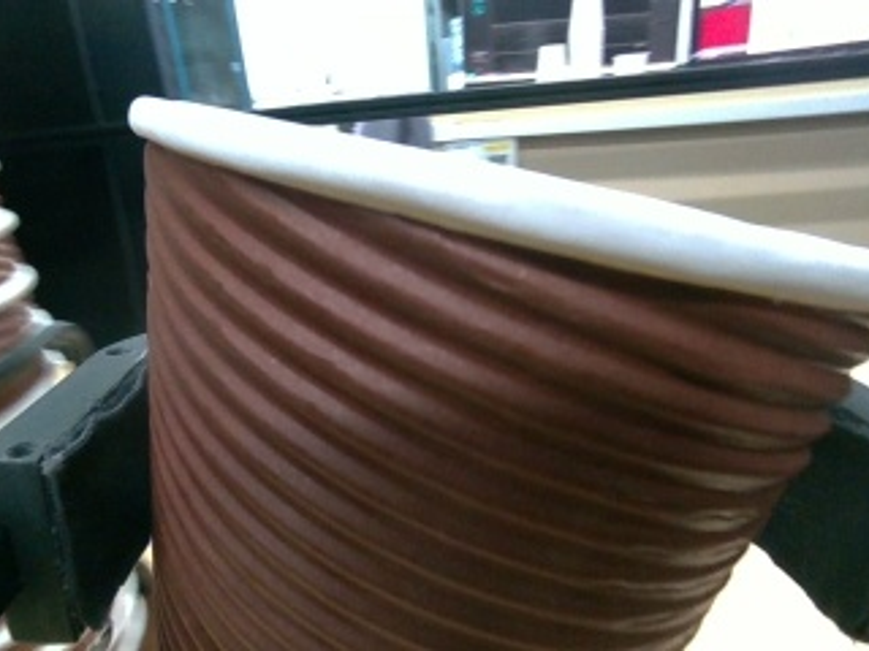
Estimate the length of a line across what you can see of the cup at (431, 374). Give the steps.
Physical span ≈ 7.3 cm
Opposite edges: (150, 374), (848, 374)
Apparent span = 848 - 150 = 698 px
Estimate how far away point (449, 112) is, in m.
1.054
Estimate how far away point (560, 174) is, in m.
1.440
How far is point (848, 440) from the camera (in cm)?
6.9
